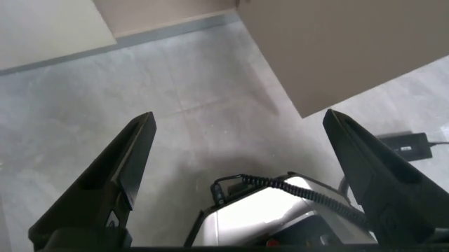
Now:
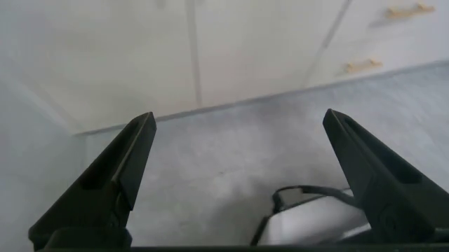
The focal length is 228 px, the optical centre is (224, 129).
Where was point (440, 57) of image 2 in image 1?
out of view
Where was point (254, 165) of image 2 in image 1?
[191, 109]
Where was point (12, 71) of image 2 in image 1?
out of view
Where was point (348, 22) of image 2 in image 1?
out of view
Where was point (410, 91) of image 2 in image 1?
hidden
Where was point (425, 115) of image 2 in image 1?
hidden
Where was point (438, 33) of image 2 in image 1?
out of view
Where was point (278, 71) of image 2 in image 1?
out of view
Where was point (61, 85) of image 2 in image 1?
out of view
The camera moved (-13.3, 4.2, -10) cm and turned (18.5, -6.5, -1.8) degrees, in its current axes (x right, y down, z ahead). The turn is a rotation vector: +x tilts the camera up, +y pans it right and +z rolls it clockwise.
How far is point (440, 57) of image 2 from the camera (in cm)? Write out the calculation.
In image 1: out of view, so can't triangulate
Depth by eye ≈ 95.6 cm
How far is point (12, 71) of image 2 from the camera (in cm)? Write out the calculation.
In image 1: out of view, so can't triangulate
Depth by eye ≈ 47.1 cm
